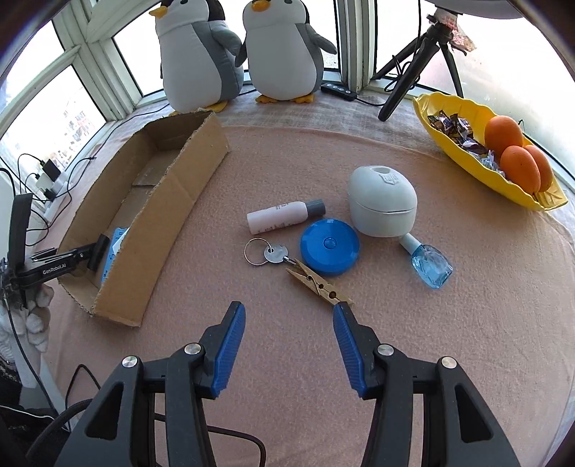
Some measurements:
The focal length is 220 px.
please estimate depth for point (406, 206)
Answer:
About 14.2 centimetres.
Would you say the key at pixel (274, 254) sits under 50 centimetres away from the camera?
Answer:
Yes.
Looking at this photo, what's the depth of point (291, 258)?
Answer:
About 19.4 centimetres.
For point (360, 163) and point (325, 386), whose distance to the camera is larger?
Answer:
Point (360, 163).
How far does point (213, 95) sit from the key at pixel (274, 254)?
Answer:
About 34.2 centimetres.
